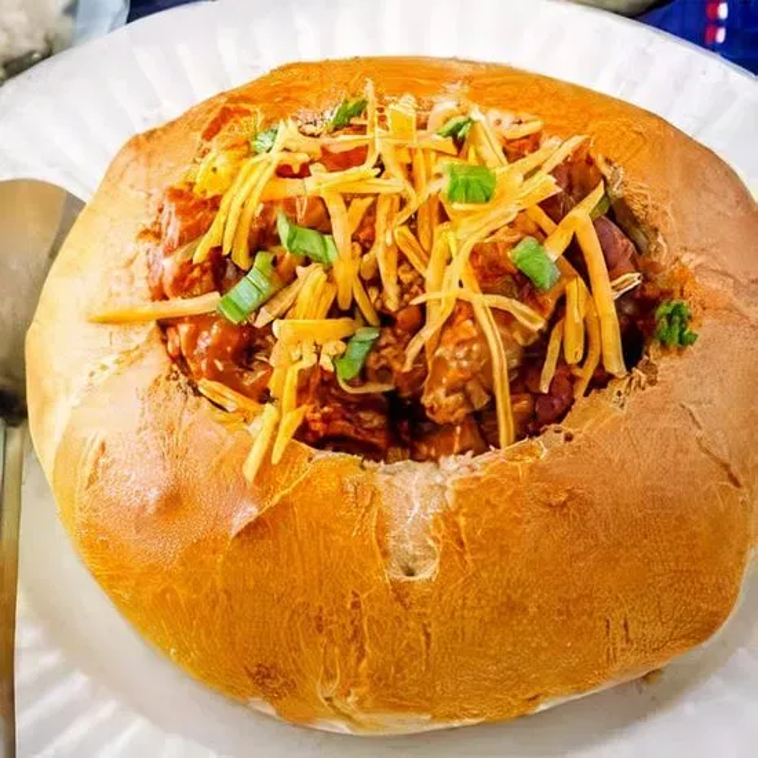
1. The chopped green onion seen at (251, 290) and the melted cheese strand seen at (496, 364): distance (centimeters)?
About 5.3 cm, straight-line.
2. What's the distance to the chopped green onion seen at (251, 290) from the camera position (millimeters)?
356 mm or so.
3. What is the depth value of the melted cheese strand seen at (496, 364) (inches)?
About 13.6 in from the camera.
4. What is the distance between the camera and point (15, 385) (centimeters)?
42.2 cm.
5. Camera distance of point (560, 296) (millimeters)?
I'd say 355 mm.
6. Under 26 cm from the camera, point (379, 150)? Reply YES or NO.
NO
